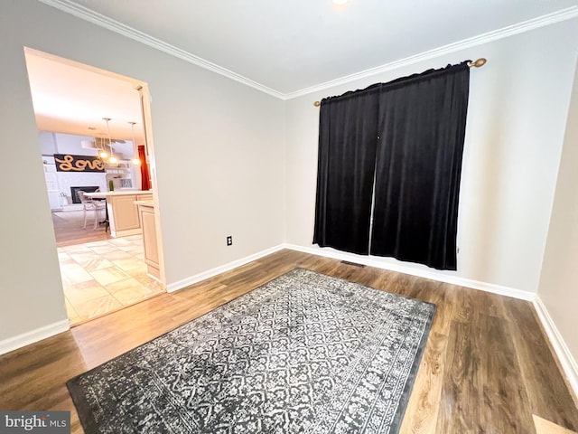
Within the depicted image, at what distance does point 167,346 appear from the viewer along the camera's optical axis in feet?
5.37

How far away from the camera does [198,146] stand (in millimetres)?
2564

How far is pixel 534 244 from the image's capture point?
2.15 metres

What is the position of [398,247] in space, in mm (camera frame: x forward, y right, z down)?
(2779, 1330, 367)

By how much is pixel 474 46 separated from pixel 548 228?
1832 mm

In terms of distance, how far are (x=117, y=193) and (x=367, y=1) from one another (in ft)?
17.7

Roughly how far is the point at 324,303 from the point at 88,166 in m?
10.9

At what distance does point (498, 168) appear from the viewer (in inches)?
88.1

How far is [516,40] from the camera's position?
204cm

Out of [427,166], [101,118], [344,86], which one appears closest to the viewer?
[427,166]

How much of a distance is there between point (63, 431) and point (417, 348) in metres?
2.03

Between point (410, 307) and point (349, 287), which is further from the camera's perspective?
point (349, 287)

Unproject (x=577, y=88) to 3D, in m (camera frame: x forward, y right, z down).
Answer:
(1.79, 2.25, -1.01)

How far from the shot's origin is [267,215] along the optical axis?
3646 mm

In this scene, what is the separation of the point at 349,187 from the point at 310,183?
2.23 feet

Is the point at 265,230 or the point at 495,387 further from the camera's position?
the point at 265,230

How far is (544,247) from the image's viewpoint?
2100 millimetres

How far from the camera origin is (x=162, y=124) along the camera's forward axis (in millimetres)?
2248

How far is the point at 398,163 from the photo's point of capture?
2.68m

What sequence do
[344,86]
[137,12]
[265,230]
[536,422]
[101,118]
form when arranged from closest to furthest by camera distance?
[536,422], [137,12], [344,86], [265,230], [101,118]

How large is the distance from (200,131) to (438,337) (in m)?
2.94

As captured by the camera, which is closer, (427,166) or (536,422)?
(536,422)

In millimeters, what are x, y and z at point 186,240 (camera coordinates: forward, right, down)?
(2574, -1151, 269)
